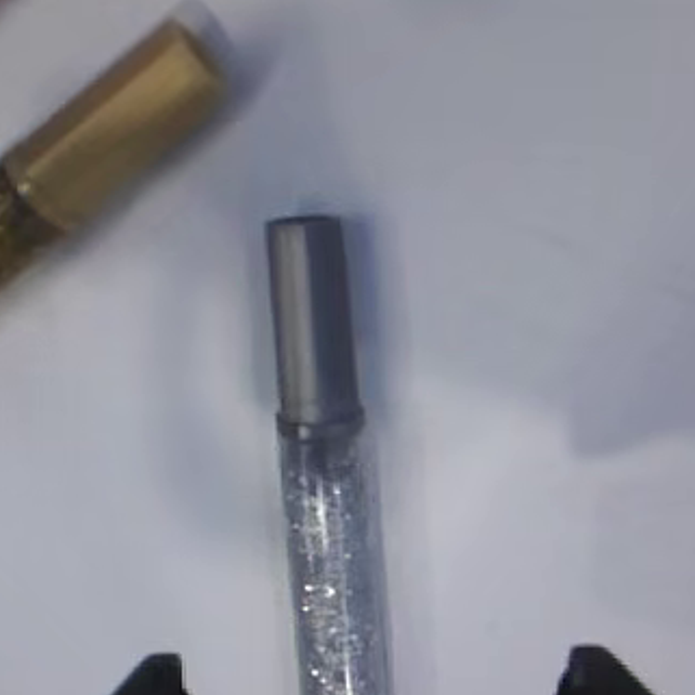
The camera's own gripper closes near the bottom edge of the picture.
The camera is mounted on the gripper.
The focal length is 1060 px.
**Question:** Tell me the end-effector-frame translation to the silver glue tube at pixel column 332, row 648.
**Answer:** Left by 0.2 inches / down by 1.0 inches / forward by 1.7 inches.

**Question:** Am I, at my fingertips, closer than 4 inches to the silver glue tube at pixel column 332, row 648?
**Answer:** Yes.

